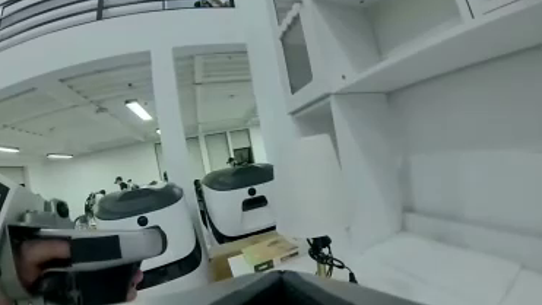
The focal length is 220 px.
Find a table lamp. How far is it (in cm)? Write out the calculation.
Location: (311, 207)
Opposite edges: (276, 211), (346, 203)
Size in pixels = √((346 - 276)² + (211 - 203)²) = 70 px
Real size ≈ 12.8 cm
Distance from the camera = focal length · real size / size in pixels = 220 · 12.8 / 70 = 40.2 cm
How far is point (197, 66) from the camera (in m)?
2.72
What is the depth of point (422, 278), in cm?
45.1
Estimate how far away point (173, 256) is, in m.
1.08
